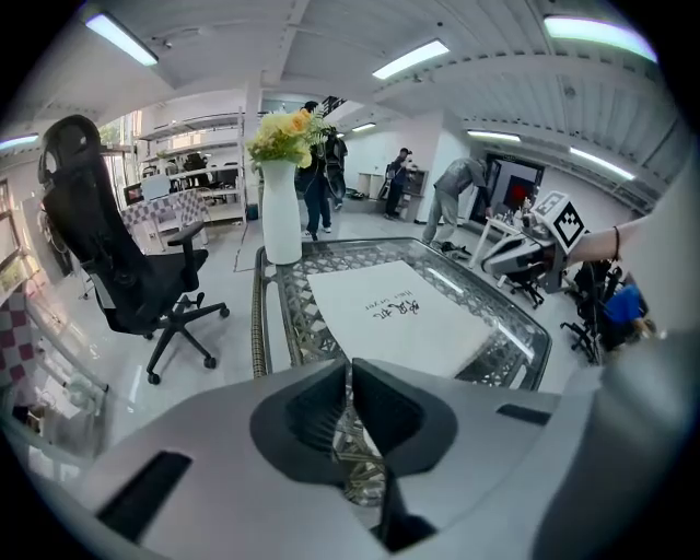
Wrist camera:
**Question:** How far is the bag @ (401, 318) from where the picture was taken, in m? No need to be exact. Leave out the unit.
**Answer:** 0.28

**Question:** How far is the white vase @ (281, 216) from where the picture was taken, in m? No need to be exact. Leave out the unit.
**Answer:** 0.33

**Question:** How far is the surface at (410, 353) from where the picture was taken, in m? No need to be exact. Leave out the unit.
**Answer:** 0.23

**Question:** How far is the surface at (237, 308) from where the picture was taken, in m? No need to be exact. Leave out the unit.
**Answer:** 1.06

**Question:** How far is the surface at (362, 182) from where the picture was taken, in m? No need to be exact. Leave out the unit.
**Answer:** 4.80

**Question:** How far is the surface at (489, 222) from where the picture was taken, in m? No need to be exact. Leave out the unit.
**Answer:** 1.69

